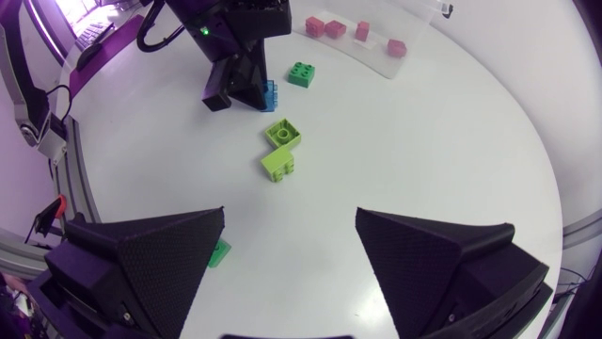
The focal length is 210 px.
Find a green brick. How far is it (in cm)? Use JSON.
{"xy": [302, 71], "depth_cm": 30.2}
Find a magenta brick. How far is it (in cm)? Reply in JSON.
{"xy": [335, 27], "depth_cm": 31.1}
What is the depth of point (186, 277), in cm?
6.4
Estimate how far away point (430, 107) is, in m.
0.304
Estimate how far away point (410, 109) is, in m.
0.300
